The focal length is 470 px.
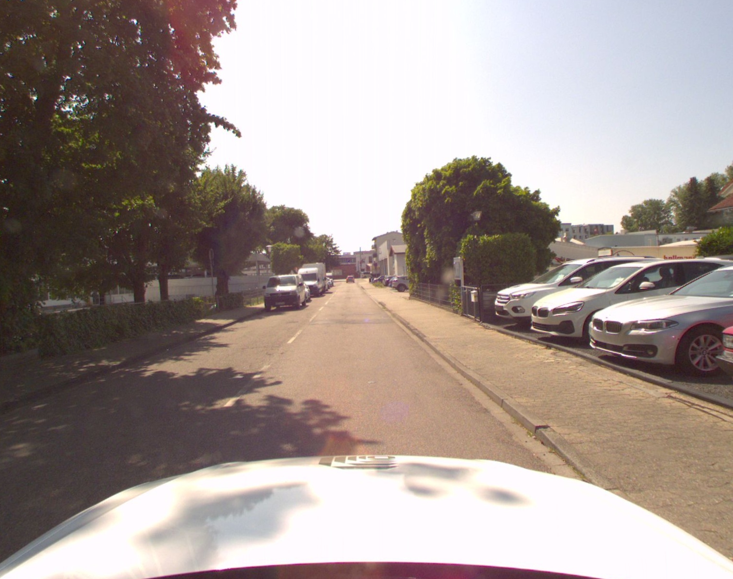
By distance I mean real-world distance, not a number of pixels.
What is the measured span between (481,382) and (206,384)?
4.19m

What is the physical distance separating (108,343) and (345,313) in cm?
1039

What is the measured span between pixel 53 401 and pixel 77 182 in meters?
4.46

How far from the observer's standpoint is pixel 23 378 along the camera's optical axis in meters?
8.31

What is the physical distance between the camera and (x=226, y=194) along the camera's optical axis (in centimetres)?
2490

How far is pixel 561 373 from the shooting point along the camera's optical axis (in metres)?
6.98

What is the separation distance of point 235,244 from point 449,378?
19.9 meters

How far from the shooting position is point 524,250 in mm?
16596

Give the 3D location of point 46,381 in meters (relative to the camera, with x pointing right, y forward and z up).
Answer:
(-5.58, 7.97, -1.57)

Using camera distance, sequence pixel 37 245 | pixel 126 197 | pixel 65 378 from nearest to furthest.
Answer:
pixel 65 378
pixel 37 245
pixel 126 197

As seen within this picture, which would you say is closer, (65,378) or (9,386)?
(9,386)

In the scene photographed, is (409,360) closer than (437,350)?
Yes

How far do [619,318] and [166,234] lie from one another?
1655cm

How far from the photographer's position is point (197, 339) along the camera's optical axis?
14.2 meters

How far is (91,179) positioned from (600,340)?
34.6ft

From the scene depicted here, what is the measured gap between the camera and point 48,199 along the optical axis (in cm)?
818

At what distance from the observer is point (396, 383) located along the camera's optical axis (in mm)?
7034

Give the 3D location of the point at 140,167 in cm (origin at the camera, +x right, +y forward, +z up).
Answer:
(-499, 1004, 264)

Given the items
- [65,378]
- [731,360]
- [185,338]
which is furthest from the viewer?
[185,338]

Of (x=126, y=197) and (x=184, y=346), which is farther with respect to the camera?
(x=184, y=346)

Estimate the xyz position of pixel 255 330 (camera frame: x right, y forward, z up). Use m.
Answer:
(-3.84, 15.85, -1.36)

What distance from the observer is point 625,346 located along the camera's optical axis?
22.2 ft

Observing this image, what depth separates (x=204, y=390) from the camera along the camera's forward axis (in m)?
6.93
